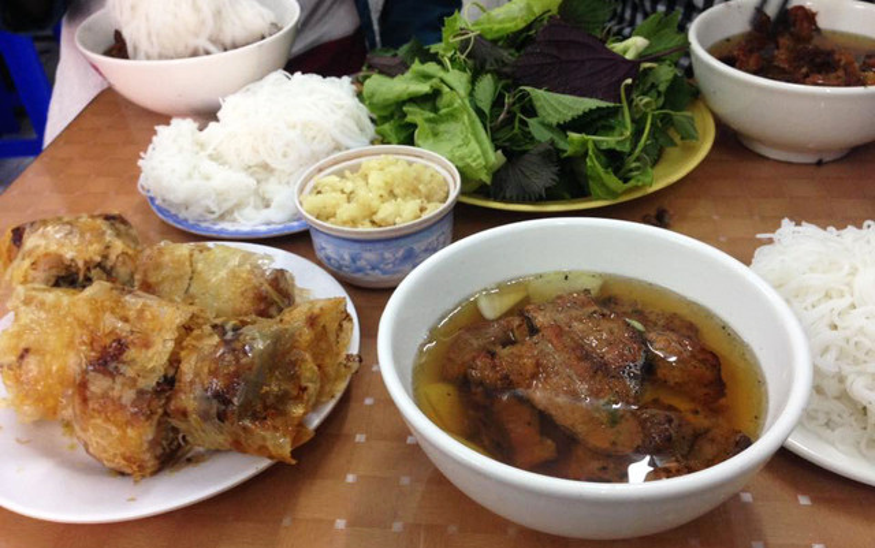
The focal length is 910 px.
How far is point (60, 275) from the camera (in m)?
0.425
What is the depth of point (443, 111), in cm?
51.8
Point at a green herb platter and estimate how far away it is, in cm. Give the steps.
Pixel: (662, 174)
Edges: (460, 201), (711, 144)
Apparent size = √((711 - 460)² + (201 - 144)²) = 257 px
Physical size ≈ 15.1 cm
Distance from the camera = focal length × physical size / apparent size = 910 × 15.1 / 257 = 53.5 cm
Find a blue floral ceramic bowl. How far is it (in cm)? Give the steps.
Pixel: (379, 242)
Edges: (316, 252), (460, 187)
Apparent size = √((460 - 316)² + (252 - 187)²) = 158 px
Physical size ≈ 7.8 cm
Distance from the camera = focal length × physical size / apparent size = 910 × 7.8 / 158 = 44.9 cm
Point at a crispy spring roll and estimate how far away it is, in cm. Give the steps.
Pixel: (127, 376)
Edges: (126, 473), (130, 290)
Apparent size = √((130 - 126)² + (473 - 290)²) = 183 px
Physical size ≈ 7.3 cm
Distance from the camera = focal length × physical size / apparent size = 910 × 7.3 / 183 = 36.3 cm
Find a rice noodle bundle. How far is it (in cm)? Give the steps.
Pixel: (254, 148)
Edges: (142, 192), (358, 101)
Apparent size = √((358 - 142)² + (192 - 101)²) = 234 px
Physical size ≈ 13.9 cm
Distance from the camera = focal length × physical size / apparent size = 910 × 13.9 / 234 = 54.1 cm
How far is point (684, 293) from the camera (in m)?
0.364
